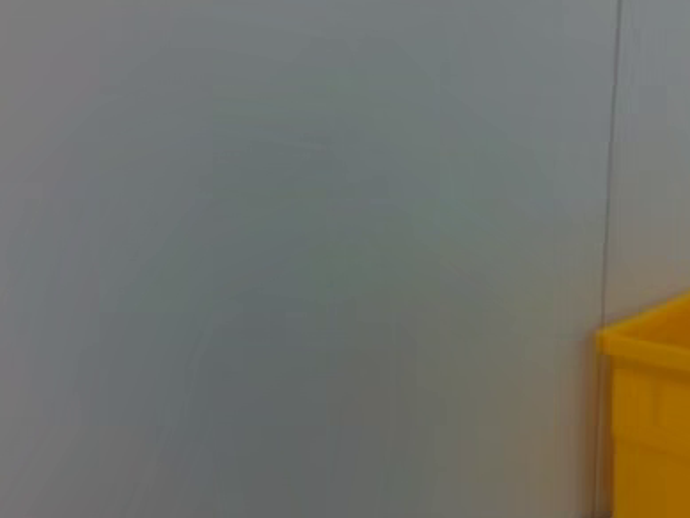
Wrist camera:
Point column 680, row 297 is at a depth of 64.8 cm.
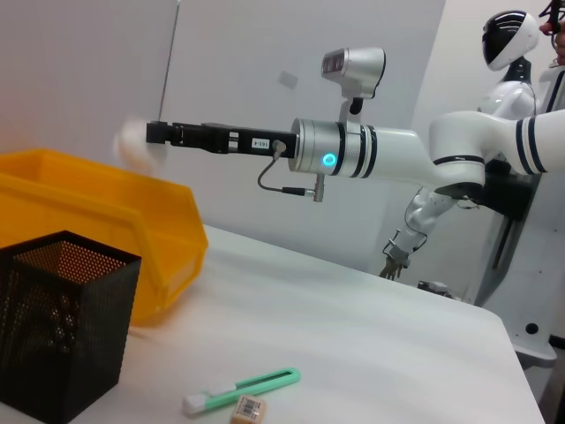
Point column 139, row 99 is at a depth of 83.4 cm.
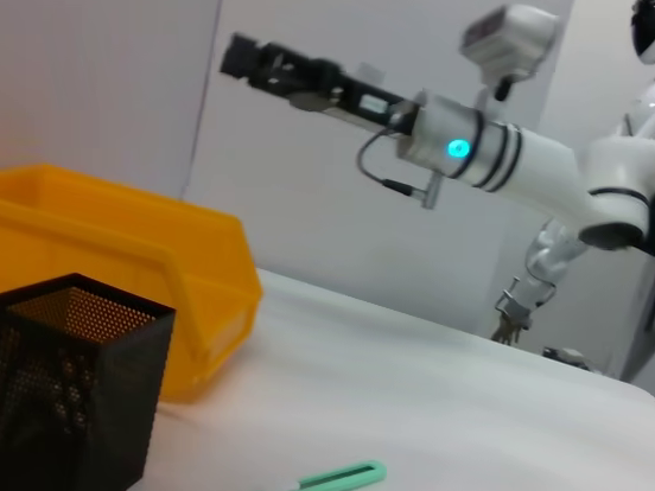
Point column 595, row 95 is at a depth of 245.0 cm.
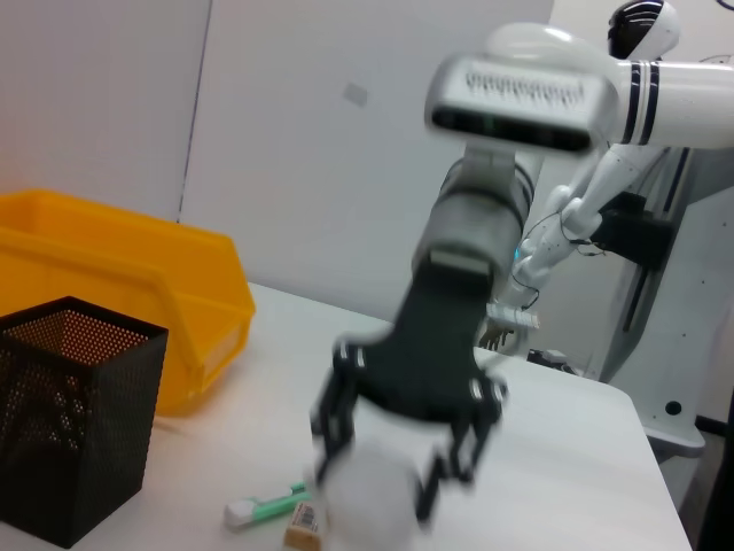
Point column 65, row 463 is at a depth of 37.0 cm.
